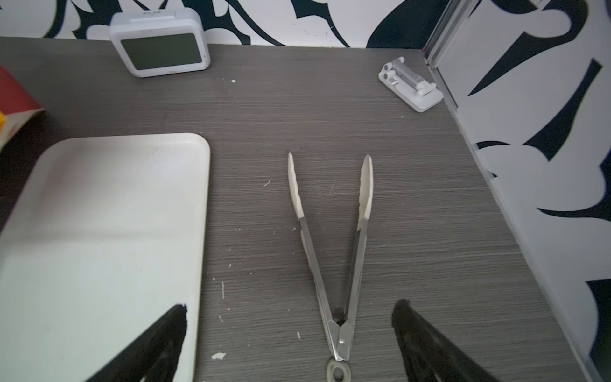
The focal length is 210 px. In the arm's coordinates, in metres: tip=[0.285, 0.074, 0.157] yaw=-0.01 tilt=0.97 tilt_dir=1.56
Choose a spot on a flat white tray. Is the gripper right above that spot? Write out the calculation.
Flat white tray: at (99, 215)
Going straight down, the gripper lands at: (290, 318)
Gap right in the picture ≈ -0.235 m
Gap up in the picture ≈ 0.109 m
Picture right, in the arm's axes = (cos(yaw), sin(yaw)) = (cos(-0.01), sin(-0.01)) = (1.000, -0.010)
Picture up, in the arm's axes = (-sin(yaw), cos(yaw)) = (0.010, 1.000)
Move = gap right * picture right + gap up * picture up = -0.235 * (1.000, -0.010) + 0.109 * (0.010, 1.000) = (-0.234, 0.111) m
Target = tip + move = (0.285, 0.074) + (-0.234, 0.111) = (0.051, 0.185) m
Distance to move = sqrt((-0.234)^2 + 0.111^2) = 0.259 m
Lined up (within 0.02 m)? 0.259 >= 0.02, so no
